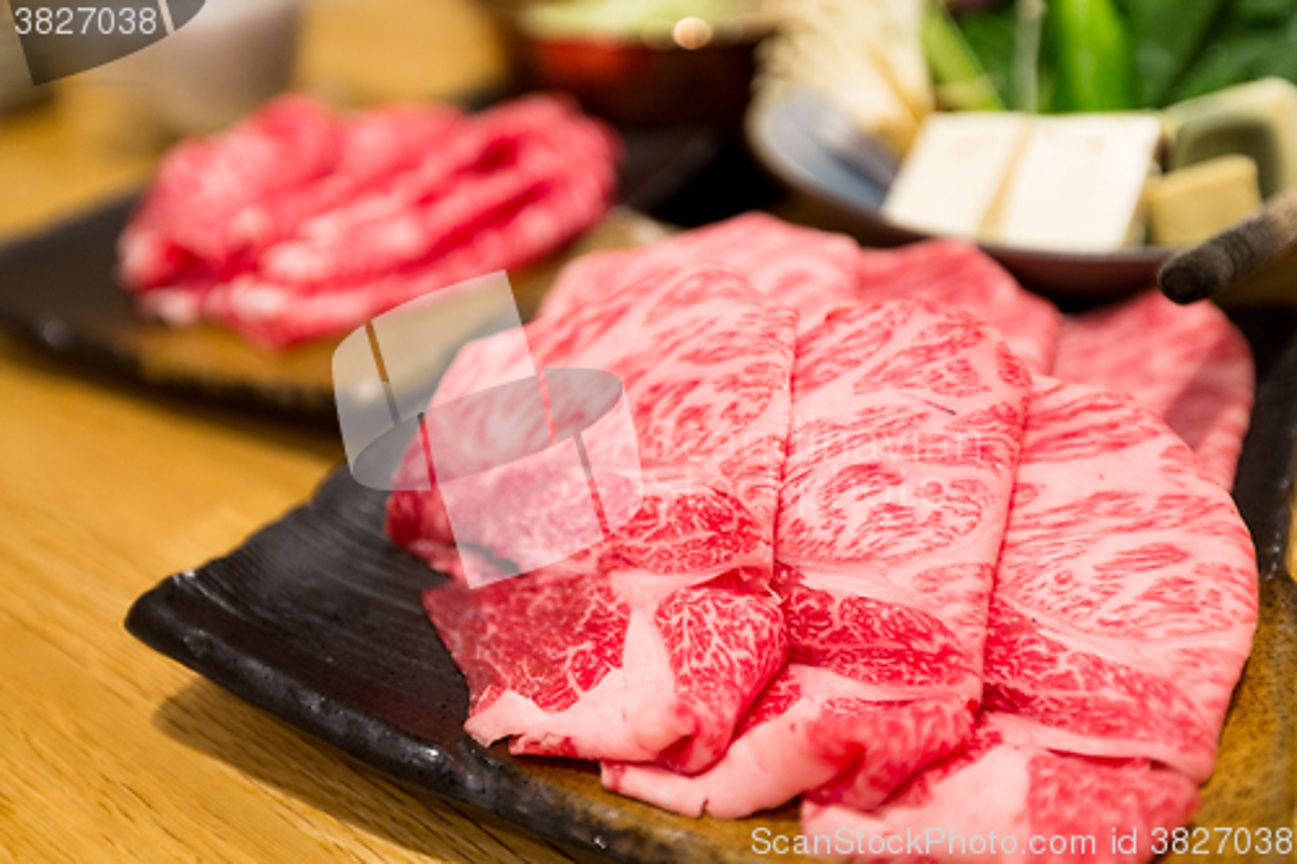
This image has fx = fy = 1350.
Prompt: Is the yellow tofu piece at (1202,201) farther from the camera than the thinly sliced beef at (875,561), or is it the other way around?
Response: the yellow tofu piece

